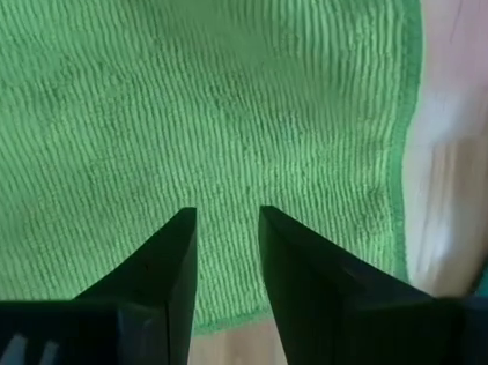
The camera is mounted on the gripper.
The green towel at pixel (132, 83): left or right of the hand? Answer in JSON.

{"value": "left"}

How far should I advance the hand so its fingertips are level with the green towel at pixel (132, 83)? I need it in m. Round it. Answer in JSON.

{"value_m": 0.02}

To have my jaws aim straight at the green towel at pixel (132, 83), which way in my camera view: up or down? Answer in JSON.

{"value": "up"}

